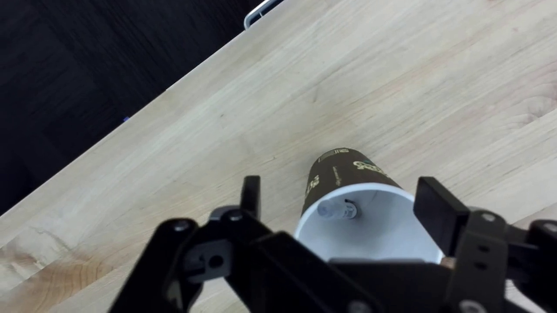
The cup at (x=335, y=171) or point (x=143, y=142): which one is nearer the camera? cup at (x=335, y=171)
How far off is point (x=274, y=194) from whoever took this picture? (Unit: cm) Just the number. 30.0
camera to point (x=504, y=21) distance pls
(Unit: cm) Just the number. 24.4
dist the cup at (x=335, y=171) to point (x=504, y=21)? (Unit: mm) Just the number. 178
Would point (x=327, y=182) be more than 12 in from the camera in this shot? Nope.
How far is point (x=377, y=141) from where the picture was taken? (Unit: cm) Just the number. 27.9
